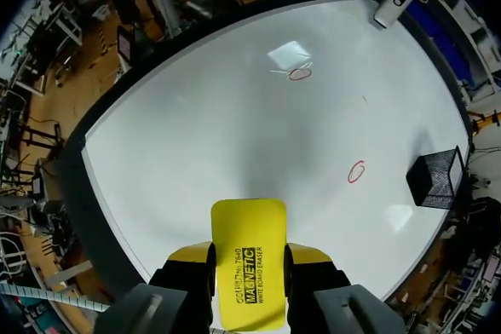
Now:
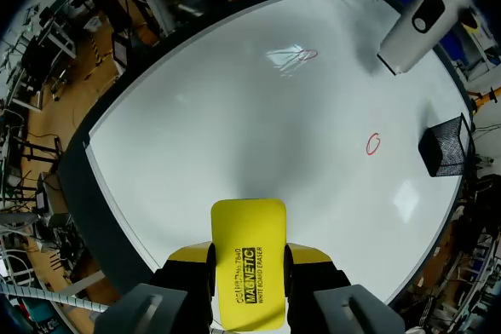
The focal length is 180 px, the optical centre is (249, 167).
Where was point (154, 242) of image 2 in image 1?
[140, 245]
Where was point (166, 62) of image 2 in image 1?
[160, 73]
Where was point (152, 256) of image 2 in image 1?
[138, 257]
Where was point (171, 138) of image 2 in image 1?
[159, 152]
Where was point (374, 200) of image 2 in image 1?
[350, 227]
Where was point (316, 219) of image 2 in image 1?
[288, 241]
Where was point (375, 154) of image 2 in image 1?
[358, 181]
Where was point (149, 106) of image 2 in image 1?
[141, 118]
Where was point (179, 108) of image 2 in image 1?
[168, 123]
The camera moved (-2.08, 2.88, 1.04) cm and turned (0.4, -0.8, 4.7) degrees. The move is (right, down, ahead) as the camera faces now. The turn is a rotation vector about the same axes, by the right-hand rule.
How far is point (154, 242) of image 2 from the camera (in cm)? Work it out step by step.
In image 1: (140, 245)
Lens distortion: too large to triangulate
Depth by eye ≈ 20.3 cm
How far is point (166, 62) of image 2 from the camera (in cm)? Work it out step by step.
In image 1: (160, 73)
Lens distortion: too large to triangulate
Depth by eye ≈ 23.0 cm
